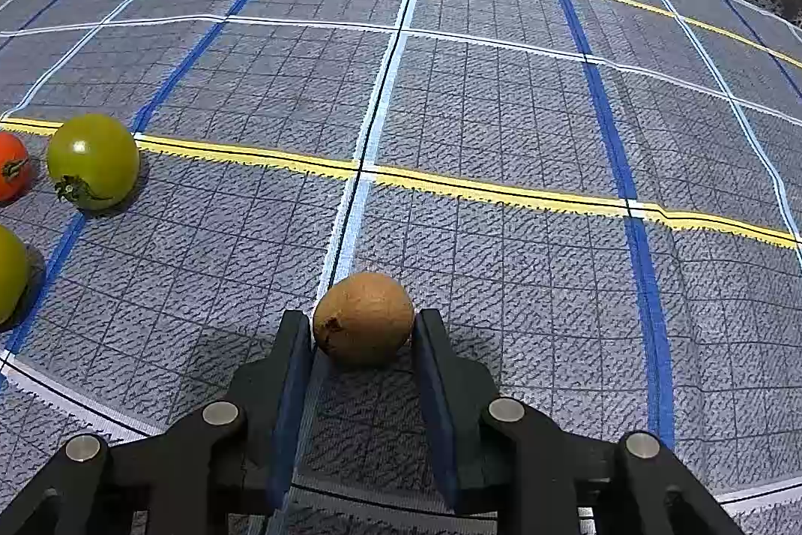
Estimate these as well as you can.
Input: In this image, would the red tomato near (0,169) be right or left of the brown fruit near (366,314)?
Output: Left
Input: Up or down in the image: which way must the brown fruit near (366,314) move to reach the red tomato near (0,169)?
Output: Up
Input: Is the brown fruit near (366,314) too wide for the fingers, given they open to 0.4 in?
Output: Yes
